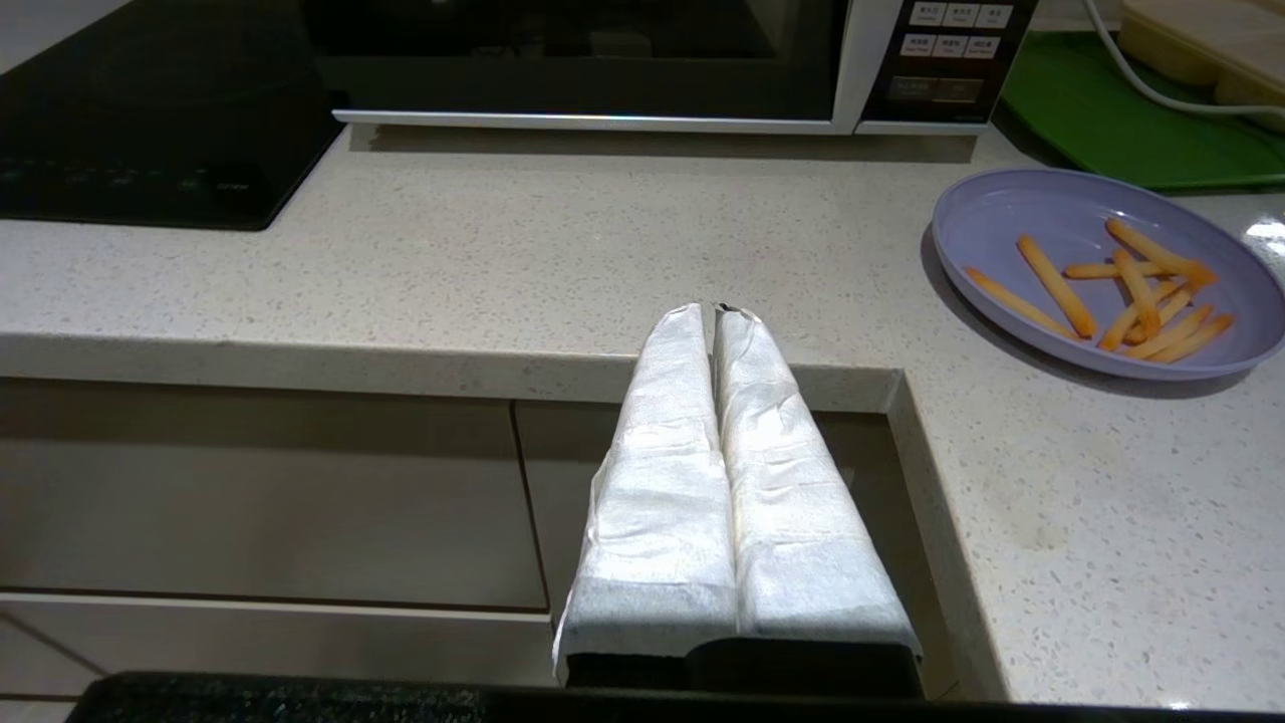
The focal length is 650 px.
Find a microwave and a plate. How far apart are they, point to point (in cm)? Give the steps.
Microwave: at (707, 66), depth ~ 44.3 cm
Plate: at (1050, 204), depth ~ 44.8 cm
Gap across the image ~ 25.9 cm
Depth gap = 44.8 - 44.3 = 0.5 cm
Total distance = sqrt(gap across the image**2 + depth gap**2) = sqrt(25.9**2 + 0.5**2) = 25.9 cm
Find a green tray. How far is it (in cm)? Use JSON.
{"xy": [1135, 142], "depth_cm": 52.7}
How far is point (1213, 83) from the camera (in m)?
0.60
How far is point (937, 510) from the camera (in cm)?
30.4
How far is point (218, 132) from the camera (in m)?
0.50
